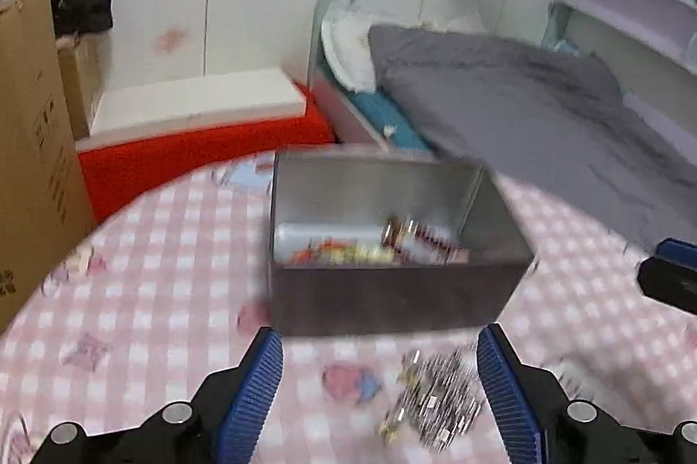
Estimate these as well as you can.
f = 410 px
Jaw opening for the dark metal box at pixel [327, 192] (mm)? 112 millimeters.
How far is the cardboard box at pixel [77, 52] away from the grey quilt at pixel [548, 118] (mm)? 1244 millimeters.
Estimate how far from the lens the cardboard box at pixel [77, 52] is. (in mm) 712 millimeters.
